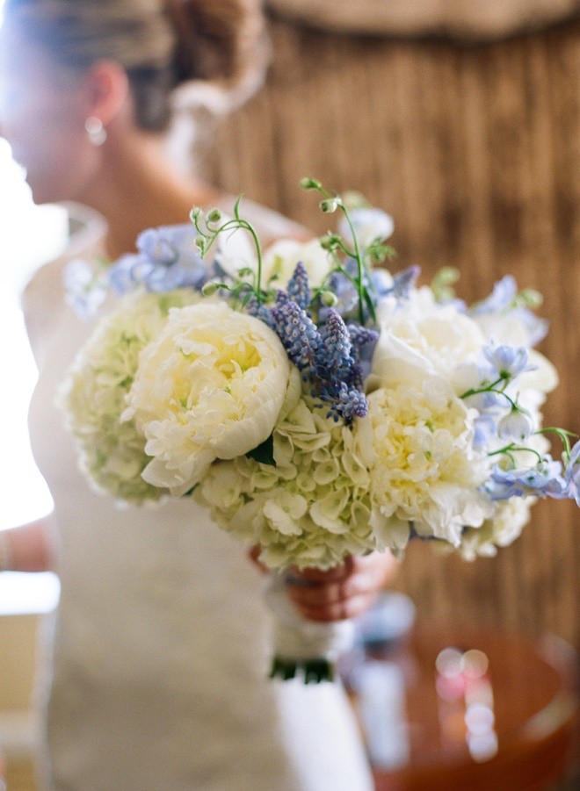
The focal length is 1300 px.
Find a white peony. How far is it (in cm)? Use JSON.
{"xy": [206, 392], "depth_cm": 84.1}
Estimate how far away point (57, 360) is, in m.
1.37
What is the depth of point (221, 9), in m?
1.34
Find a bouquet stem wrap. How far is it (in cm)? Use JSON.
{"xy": [303, 638], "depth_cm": 105.8}
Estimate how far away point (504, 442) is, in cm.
91.0
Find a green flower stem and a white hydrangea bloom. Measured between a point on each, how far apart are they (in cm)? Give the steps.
Green flower stem: at (352, 255), depth ≈ 89.1 cm
White hydrangea bloom: at (111, 391), depth ≈ 94.2 cm
Gap in the image plane ≈ 19.7 cm
Depth gap = 94.2 - 89.1 = 5.1 cm
Distance = √(gap in the image plane² + depth gap²) = √(19.7² + 5.1²) = 20.3 cm
